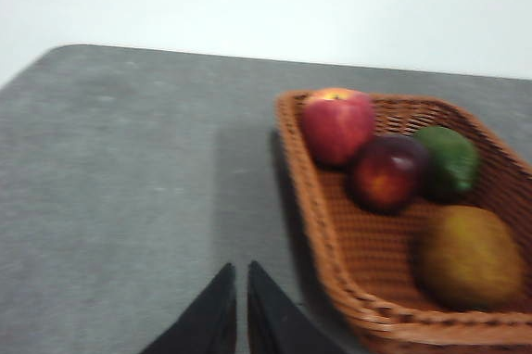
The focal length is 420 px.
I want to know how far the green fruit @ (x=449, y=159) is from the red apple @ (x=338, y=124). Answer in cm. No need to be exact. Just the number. 10
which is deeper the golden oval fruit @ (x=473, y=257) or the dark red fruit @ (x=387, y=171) dark red fruit
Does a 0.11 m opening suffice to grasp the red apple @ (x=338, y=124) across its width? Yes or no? Yes
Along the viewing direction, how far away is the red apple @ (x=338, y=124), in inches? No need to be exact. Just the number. 15
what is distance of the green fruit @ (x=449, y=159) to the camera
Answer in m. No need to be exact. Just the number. 0.35
